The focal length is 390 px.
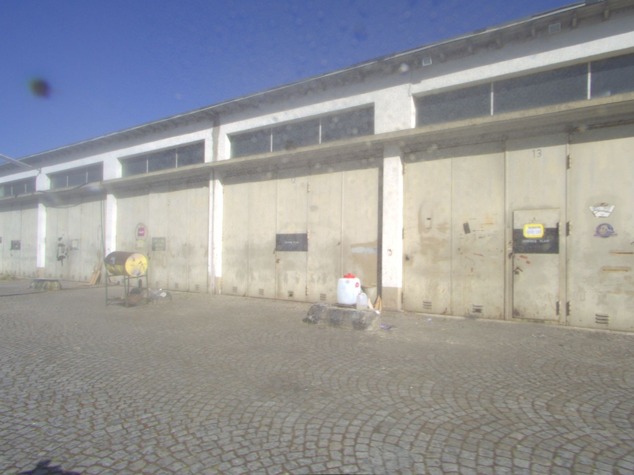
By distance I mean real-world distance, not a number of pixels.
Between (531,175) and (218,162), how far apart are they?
848cm

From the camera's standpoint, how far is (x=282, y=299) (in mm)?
10828

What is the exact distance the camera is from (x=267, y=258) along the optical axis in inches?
441

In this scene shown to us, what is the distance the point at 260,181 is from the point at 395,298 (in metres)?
5.24

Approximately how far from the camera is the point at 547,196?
7280 mm

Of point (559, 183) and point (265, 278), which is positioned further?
point (265, 278)

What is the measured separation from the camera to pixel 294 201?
35.3 feet

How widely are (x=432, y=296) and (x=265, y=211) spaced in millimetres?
5339

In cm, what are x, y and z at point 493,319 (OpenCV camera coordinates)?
(360, 159, 771)

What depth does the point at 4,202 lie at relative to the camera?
21787 mm

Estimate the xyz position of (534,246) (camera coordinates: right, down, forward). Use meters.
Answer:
(4.20, 0.16, 7.33)

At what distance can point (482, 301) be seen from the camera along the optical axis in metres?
7.86

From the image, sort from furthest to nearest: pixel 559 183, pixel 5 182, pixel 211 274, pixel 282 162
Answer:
pixel 5 182 → pixel 211 274 → pixel 282 162 → pixel 559 183

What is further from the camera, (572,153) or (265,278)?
(265,278)

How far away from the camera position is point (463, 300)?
26.4ft

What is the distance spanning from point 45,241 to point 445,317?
19112 mm

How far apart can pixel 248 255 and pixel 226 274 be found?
1.09 meters

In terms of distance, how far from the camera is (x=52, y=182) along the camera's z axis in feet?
62.7

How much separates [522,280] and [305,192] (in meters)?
5.68

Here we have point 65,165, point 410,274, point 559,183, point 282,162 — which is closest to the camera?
point 559,183

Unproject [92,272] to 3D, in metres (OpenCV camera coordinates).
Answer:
(-9.30, 1.42, 16.61)

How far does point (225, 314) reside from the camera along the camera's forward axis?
29.1 feet

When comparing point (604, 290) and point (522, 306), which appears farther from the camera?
point (522, 306)
